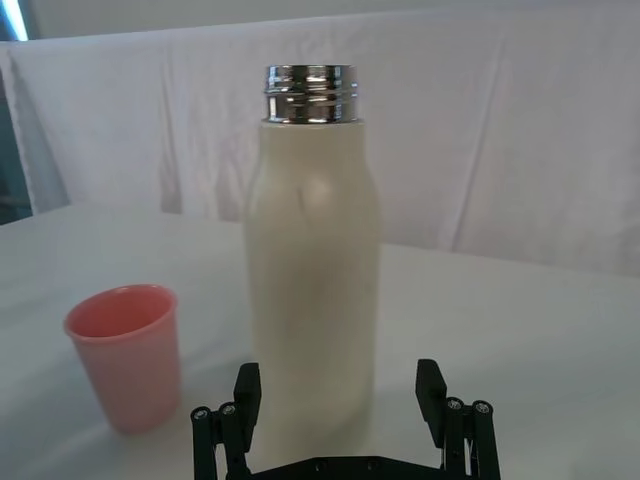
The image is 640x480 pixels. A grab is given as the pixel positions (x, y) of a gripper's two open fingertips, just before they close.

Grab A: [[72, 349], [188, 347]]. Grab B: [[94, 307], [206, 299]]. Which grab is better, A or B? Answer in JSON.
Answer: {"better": "A", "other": "misses"}

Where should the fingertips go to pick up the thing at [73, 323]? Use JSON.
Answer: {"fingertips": [[55, 368], [197, 327]]}

